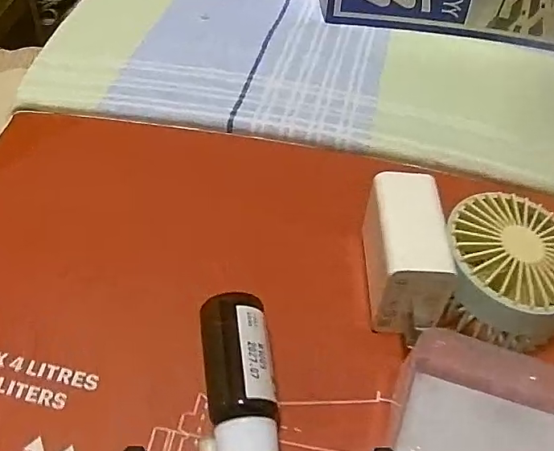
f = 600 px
Depth check: which is nearer the camera, the spot at (59, 377) or the red printed cardboard sheet near (84, 221)?
=> The spot at (59, 377) is closer to the camera.
What's the range from the camera to the spot at (354, 436)? Answer in centimetres.
=> It's 20.6 centimeters away.
When you look at this photo, can you tell me which of the two, the spot at (257, 429) or the spot at (85, 275), is positioned farther away from the camera that took it?
=> It would be the spot at (85, 275).
the depth at the spot at (308, 207)? Answer in centimetres.
=> Depth: 27.8 centimeters.
